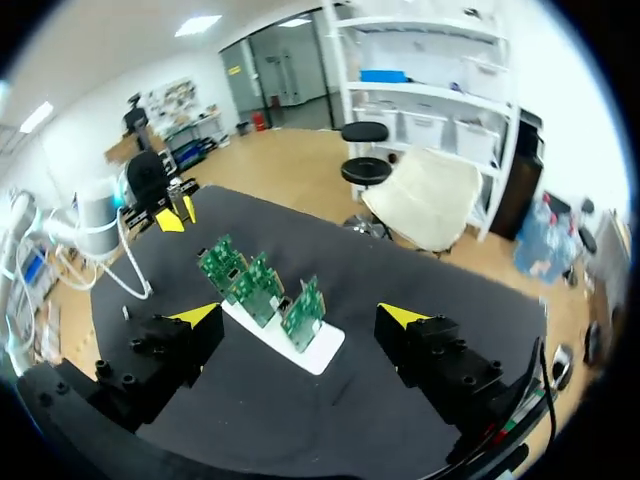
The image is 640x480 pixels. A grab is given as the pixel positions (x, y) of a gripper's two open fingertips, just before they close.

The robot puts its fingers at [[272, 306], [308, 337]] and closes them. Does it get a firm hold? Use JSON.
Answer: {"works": true}

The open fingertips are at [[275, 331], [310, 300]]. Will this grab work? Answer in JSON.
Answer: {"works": false, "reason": "finger_hits_object"}

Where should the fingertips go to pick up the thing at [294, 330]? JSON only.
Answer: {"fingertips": [[277, 335], [321, 283]]}

